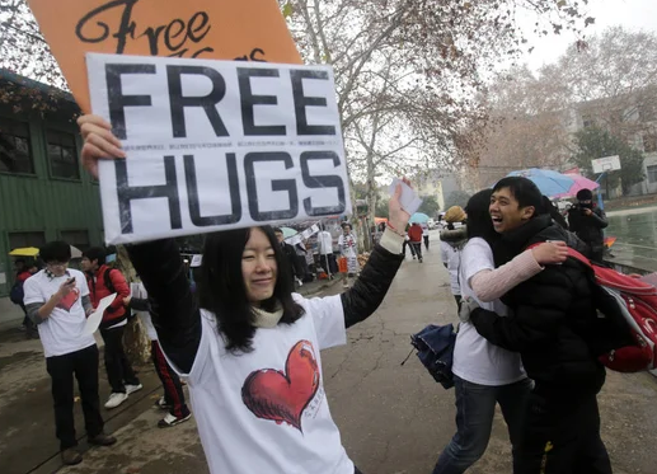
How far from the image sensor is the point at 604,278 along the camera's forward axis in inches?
73.3

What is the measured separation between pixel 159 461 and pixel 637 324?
350 centimetres

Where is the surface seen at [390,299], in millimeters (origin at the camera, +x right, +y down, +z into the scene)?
(1403, 1400, 9988)

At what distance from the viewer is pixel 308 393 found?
4.88ft

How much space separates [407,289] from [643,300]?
30.5 feet

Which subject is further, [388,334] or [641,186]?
[641,186]

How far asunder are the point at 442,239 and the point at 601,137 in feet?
138

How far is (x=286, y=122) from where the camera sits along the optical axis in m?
1.45

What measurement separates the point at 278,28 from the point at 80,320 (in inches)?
130

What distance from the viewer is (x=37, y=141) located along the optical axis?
1321cm

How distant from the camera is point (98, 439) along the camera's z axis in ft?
13.1

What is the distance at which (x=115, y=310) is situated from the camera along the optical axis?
4.78 meters

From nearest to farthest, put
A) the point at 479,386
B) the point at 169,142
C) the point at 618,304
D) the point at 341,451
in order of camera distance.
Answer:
the point at 169,142
the point at 341,451
the point at 618,304
the point at 479,386

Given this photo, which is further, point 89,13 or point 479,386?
point 479,386

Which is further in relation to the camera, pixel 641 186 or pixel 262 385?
pixel 641 186

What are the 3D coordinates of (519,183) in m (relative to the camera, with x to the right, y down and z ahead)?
(0.95, -0.27, 2.21)

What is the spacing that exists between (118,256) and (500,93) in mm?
43871

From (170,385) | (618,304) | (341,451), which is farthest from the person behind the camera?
(170,385)

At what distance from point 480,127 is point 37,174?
46.8 feet

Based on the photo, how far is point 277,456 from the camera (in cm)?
136

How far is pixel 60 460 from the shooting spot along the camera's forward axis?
3.80 meters

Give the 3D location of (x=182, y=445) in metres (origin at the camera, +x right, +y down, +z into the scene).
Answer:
(-1.26, 1.80, 3.82)

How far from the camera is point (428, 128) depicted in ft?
53.6
